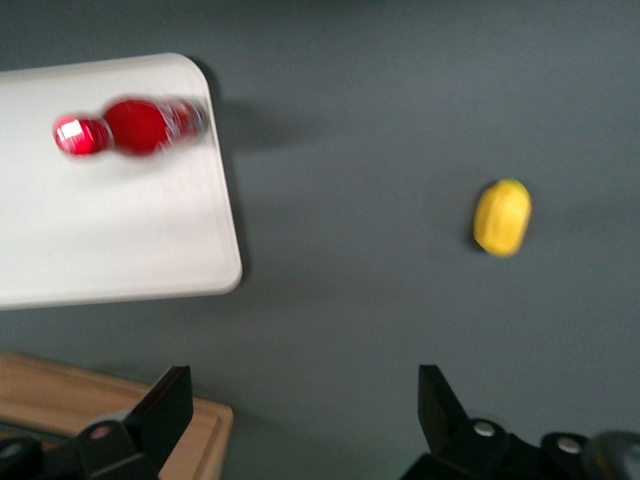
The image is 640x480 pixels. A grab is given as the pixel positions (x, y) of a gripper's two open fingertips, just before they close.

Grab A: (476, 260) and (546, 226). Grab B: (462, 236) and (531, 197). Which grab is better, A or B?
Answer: B

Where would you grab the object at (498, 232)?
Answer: [[483, 251], [514, 174]]

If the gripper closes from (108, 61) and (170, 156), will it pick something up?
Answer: No

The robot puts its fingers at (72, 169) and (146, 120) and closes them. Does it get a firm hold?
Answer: Yes

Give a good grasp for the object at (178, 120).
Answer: [[103, 96], [123, 165]]

